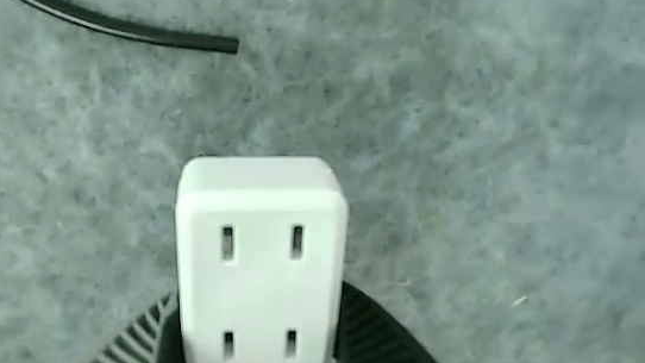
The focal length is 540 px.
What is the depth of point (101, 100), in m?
0.129
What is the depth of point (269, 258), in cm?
9.8
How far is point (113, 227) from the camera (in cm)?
13.7
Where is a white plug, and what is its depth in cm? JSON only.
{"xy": [260, 220], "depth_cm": 9.4}
